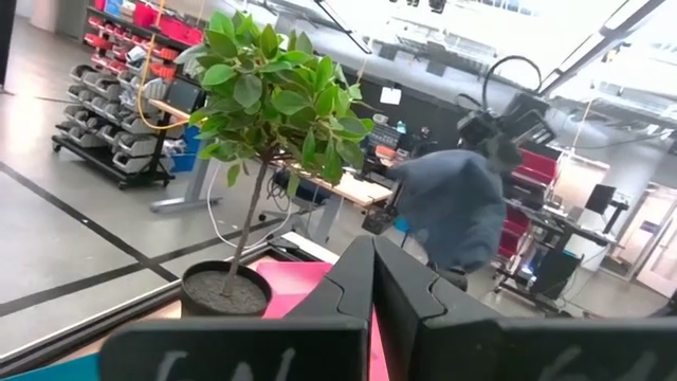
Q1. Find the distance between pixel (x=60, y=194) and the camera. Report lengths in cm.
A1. 261.1 centimeters.

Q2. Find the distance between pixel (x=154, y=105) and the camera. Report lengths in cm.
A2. 281.2 centimeters.

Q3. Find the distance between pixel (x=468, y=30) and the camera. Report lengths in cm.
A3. 449.8 centimeters.

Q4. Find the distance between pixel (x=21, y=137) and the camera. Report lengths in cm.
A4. 329.8 centimeters.

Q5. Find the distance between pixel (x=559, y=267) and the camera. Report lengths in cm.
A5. 365.9 centimeters.

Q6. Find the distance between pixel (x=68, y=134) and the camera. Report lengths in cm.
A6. 331.1 centimeters.

